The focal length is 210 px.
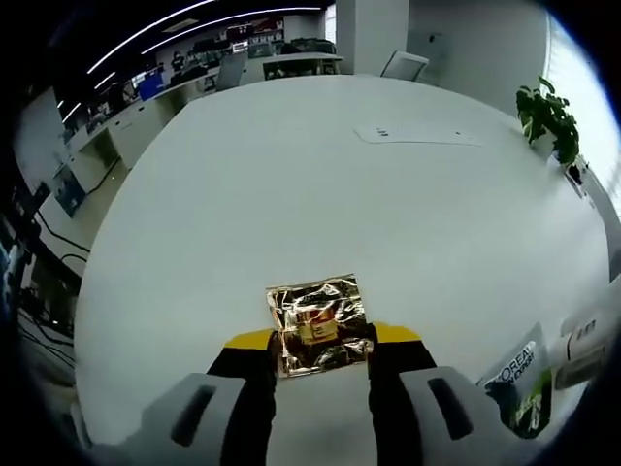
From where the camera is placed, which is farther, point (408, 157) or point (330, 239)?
point (408, 157)

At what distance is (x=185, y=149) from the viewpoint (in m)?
0.302

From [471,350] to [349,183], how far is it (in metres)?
0.202

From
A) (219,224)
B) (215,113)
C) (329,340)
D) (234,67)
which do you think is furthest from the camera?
(234,67)

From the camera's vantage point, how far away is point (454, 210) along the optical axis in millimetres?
192

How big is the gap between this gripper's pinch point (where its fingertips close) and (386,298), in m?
0.058

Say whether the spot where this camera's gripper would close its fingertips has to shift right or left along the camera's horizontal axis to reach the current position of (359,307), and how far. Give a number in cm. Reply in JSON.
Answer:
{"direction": "right", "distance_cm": 3.1}

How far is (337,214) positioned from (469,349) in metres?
0.170

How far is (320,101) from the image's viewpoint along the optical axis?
404mm

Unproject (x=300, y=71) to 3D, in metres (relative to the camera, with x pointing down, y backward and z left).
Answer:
(-2.481, -2.443, 0.230)

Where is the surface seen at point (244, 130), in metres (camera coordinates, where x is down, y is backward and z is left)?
(-0.181, -0.317, 0.127)

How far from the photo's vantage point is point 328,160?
0.244 meters

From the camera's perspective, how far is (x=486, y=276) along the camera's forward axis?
142 millimetres

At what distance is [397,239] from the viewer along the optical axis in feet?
0.562

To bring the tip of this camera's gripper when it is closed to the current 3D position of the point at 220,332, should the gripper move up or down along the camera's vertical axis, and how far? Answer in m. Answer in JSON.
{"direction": "down", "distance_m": 0.023}

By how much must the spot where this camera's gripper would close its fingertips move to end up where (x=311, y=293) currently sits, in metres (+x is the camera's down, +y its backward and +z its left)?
(-0.010, -0.006, 0.000)

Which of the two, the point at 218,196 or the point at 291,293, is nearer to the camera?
the point at 291,293

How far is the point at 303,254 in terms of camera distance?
0.542 feet

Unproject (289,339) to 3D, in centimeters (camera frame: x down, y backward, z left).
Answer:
(6.7, -11.7, 1.6)

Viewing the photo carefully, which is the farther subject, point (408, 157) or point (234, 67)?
point (234, 67)

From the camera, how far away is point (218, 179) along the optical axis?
0.762 feet

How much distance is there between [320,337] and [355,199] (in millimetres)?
136

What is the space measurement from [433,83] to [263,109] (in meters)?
3.163

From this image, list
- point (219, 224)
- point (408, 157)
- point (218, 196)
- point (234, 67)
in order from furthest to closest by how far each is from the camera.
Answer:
point (234, 67) > point (408, 157) > point (218, 196) > point (219, 224)

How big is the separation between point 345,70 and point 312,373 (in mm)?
2995

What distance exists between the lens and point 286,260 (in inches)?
6.39

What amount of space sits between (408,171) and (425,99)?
49.6 cm
